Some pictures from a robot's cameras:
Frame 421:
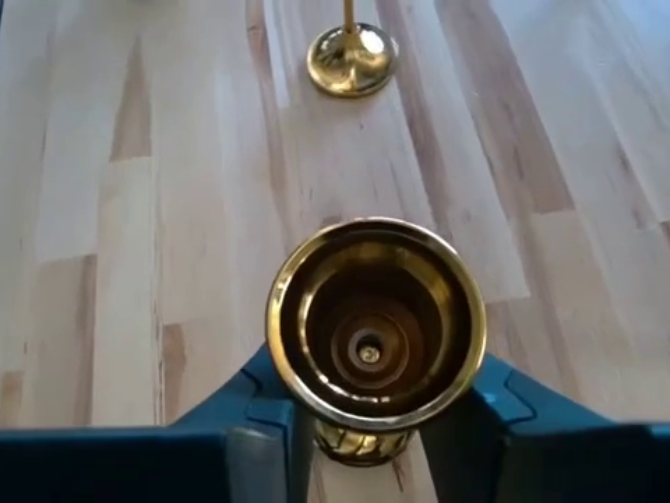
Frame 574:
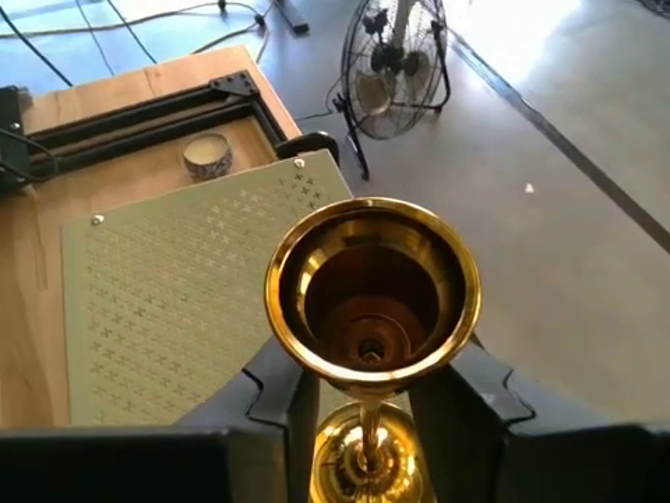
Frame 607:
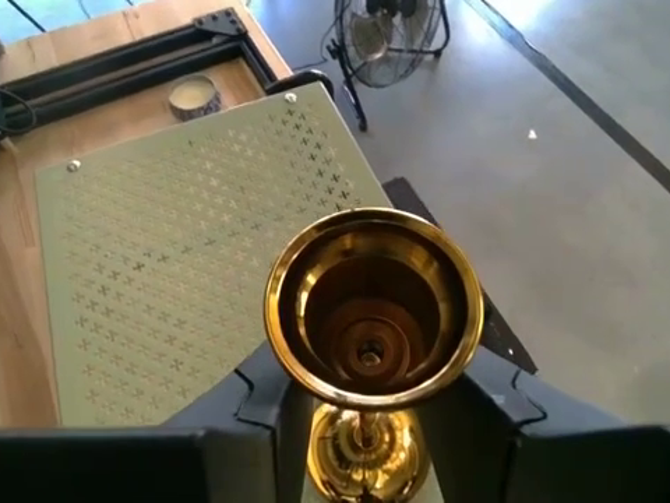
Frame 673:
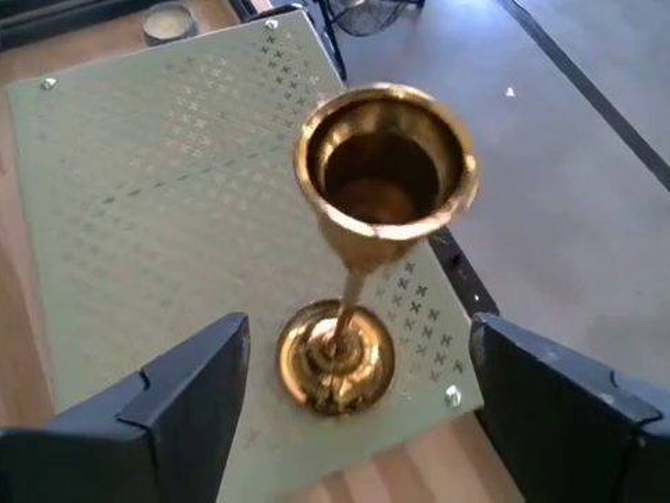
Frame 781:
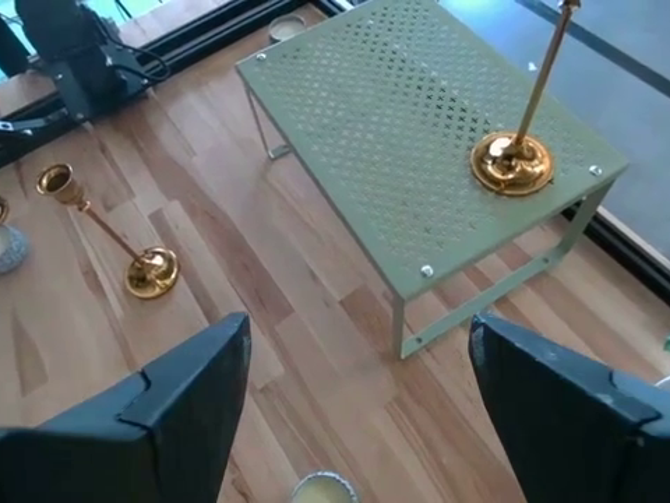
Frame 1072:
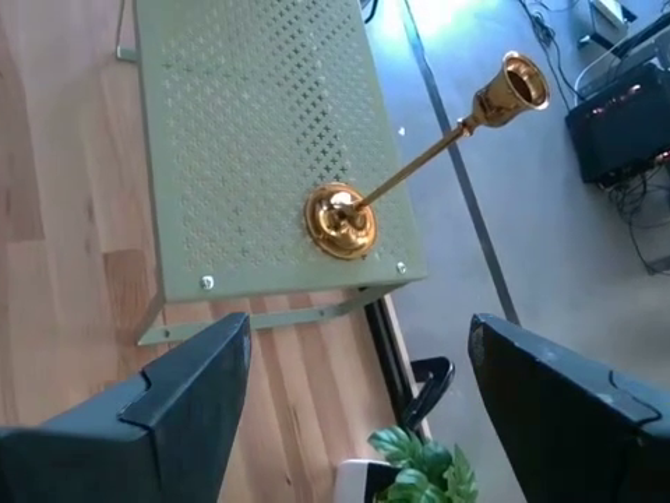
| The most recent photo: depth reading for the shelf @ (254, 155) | 361 mm |
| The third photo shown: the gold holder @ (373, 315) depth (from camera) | 96 mm |
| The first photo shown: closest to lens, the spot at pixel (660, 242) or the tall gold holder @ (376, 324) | the tall gold holder @ (376, 324) |
